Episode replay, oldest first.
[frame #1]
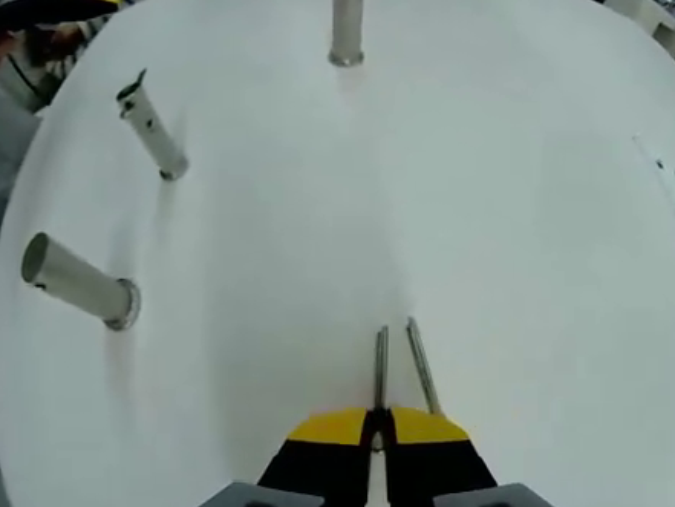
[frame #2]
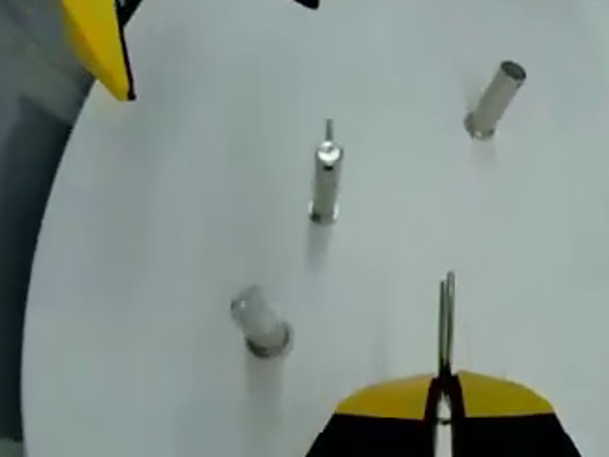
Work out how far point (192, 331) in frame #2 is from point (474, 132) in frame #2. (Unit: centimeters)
23.7 cm
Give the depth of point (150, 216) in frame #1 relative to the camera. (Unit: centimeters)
15.7 cm
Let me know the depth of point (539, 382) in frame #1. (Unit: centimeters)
11.8 cm
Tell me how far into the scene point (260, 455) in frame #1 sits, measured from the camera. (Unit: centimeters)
11.1 cm
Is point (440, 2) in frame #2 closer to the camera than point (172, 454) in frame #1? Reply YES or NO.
NO
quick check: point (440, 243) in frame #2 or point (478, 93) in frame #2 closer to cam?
Point (440, 243) in frame #2
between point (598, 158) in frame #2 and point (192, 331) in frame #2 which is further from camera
Point (598, 158) in frame #2
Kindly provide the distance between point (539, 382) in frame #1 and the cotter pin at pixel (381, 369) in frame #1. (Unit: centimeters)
7.4 cm
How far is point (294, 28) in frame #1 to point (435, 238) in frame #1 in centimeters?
22.2 cm
